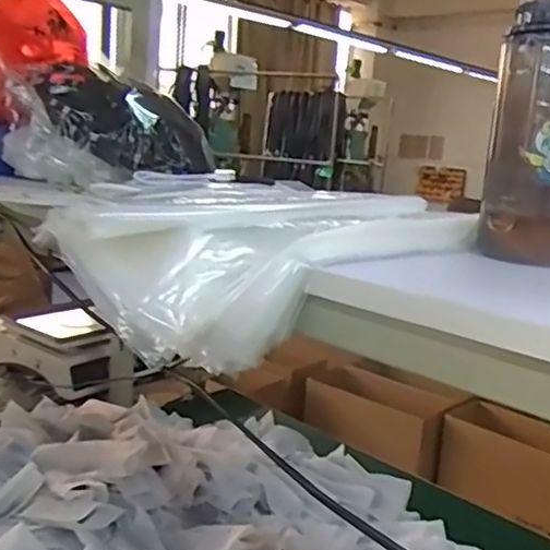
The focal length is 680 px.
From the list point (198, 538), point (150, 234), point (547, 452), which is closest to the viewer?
point (150, 234)

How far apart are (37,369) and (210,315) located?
87.9 cm

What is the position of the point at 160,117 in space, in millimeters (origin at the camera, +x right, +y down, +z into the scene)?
(-141, -196, 852)

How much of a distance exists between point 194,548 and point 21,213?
415 millimetres

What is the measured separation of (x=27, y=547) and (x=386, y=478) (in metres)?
0.598

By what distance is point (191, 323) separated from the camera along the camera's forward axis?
1.443ft

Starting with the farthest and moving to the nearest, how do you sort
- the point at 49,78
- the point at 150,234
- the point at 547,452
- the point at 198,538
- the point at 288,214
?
1. the point at 547,452
2. the point at 49,78
3. the point at 198,538
4. the point at 288,214
5. the point at 150,234

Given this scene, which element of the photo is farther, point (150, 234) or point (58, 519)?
point (58, 519)

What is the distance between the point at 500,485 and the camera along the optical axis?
7.239 feet

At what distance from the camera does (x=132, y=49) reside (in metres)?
1.117

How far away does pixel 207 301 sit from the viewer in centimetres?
44.2

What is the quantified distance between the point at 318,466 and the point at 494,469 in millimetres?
1363

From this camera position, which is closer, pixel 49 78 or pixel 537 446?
pixel 49 78

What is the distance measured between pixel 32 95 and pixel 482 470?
6.438 feet

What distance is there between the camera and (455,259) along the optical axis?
0.553m

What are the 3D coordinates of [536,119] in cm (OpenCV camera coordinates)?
(19.6, -11.7, 50.6)

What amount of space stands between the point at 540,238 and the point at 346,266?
167 millimetres

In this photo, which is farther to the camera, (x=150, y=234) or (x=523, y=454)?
(x=523, y=454)

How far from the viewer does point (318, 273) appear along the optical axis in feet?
1.452

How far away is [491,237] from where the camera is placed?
55.2cm

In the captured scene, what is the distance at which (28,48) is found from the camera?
0.887 metres

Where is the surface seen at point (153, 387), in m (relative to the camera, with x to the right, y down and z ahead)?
(-0.244, 0.227, 1.379)

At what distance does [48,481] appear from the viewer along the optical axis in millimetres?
772
